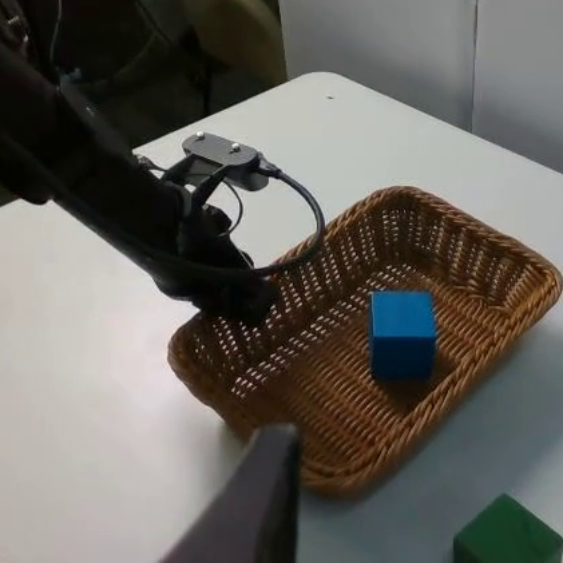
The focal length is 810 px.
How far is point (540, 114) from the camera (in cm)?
96.5
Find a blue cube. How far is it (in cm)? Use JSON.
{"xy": [403, 334], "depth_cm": 63.7}
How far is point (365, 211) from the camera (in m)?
0.758
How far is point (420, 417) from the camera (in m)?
0.574
